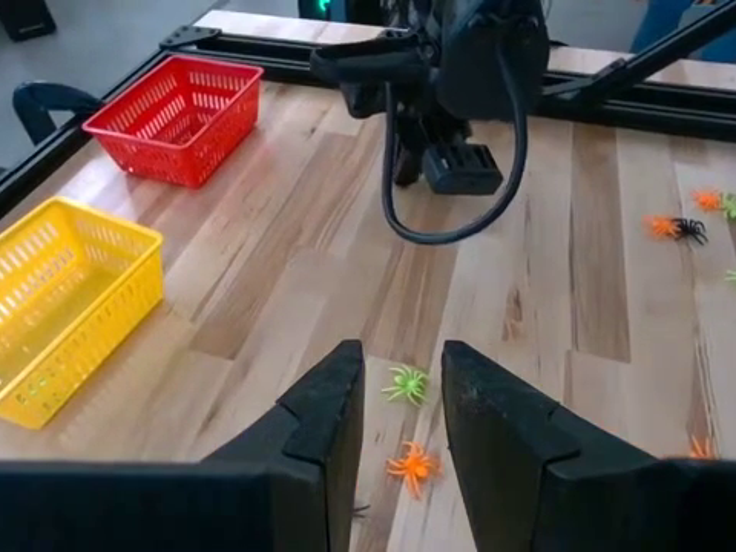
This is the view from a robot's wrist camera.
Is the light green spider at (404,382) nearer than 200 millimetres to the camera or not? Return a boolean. False
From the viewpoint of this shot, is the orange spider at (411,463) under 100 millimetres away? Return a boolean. False
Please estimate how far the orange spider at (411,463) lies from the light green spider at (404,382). 55 millimetres
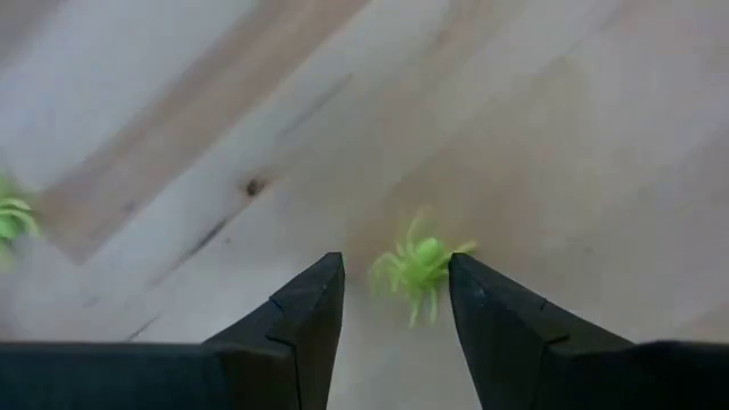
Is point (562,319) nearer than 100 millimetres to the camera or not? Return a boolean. True
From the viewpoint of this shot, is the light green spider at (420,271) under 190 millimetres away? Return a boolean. True
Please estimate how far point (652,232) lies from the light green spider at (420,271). 68 millimetres
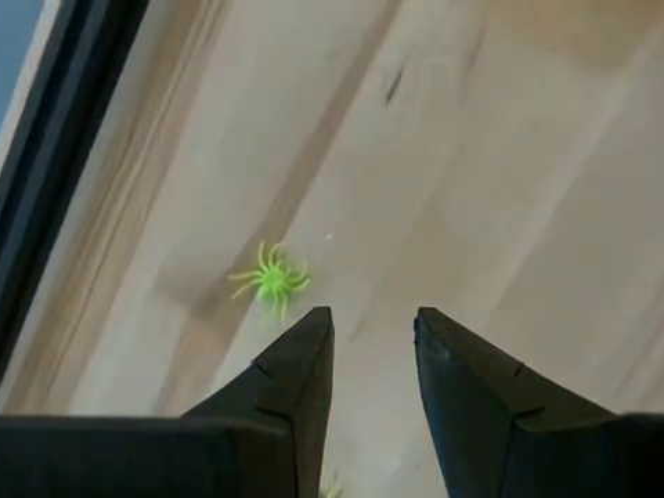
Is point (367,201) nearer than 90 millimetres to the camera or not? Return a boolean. False
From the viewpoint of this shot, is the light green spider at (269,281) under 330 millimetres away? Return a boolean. True
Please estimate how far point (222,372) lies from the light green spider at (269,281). 47 millimetres
